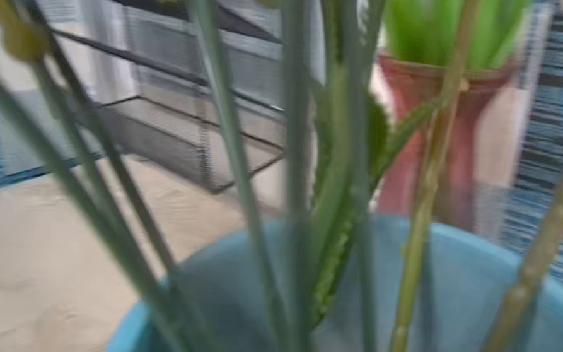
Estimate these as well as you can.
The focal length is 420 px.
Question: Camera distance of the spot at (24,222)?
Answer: 0.549 m.

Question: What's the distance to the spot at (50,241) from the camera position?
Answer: 0.509 m.

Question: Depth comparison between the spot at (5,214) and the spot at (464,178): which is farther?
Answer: The spot at (5,214).

